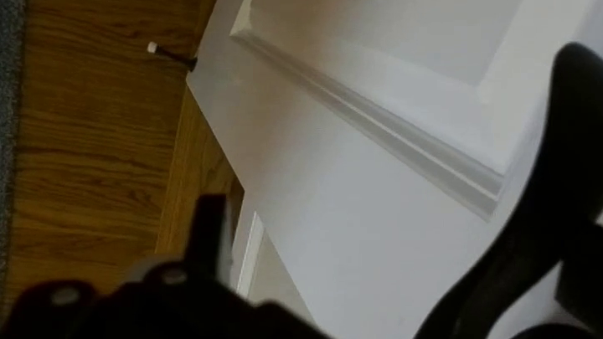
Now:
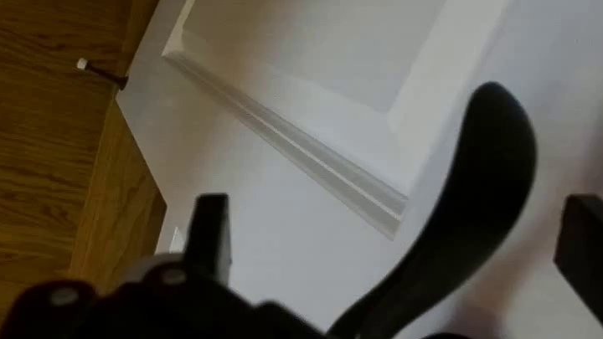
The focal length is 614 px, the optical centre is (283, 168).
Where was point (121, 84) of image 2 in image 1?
[191, 67]
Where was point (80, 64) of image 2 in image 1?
[150, 48]
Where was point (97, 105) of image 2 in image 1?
[174, 90]
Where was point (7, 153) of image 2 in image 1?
[91, 141]
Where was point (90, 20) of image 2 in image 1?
[163, 6]
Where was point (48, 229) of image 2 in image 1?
[134, 213]
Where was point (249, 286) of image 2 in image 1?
[344, 272]
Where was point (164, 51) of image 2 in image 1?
[232, 30]
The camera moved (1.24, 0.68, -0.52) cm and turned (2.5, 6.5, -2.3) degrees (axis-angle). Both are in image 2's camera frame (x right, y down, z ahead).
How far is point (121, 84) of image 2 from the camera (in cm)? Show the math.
In image 1: (191, 67)
Lens distortion: small
Corrected for the turn = (191, 67) rotated by (-2.5, -6.5, 2.3) degrees = (123, 87)
Disparity in y = 87 - 84 = 3 px, too small to triangulate
Estimated depth ≈ 102.9 cm
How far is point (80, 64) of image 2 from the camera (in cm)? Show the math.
In image 1: (150, 48)
Lens distortion: small
Corrected for the turn = (150, 48) rotated by (-2.5, -6.5, 2.3) degrees = (81, 66)
Disparity in y = 66 - 64 = 2 px, too small to triangulate
Estimated depth ≈ 100.3 cm
